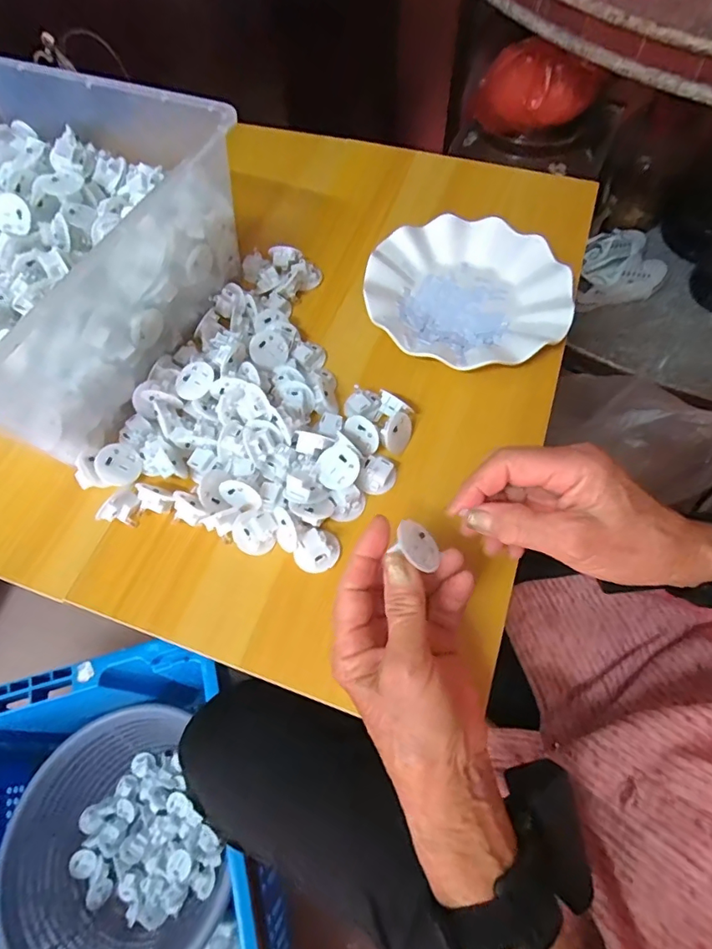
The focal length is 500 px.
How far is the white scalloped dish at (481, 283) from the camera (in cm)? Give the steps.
Opposite edges: (362, 292), (573, 292)
Real size ≈ 19.7 cm
Size in the image = 573 - 362 = 211 px
Depth = focal length * real size / size in the image = 500 * 19.7 / 211 = 46.7 cm
